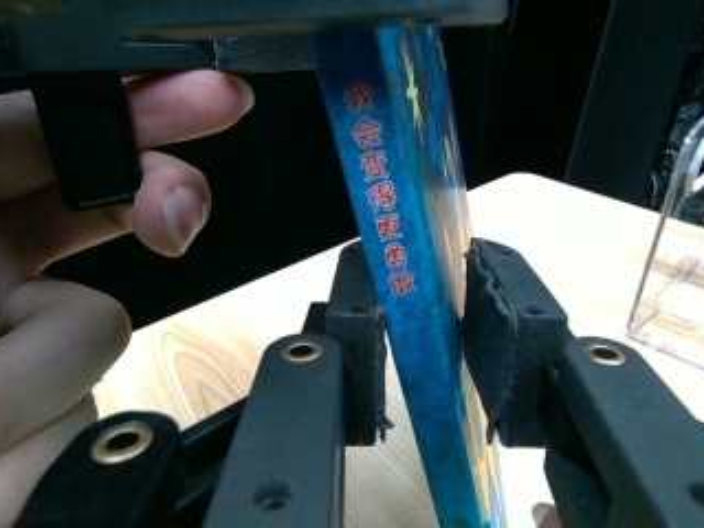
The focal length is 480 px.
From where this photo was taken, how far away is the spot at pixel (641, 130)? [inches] 52.6 inches.
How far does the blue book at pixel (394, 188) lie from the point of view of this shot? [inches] 2.8 inches.
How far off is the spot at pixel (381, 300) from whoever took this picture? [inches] 3.1 inches.
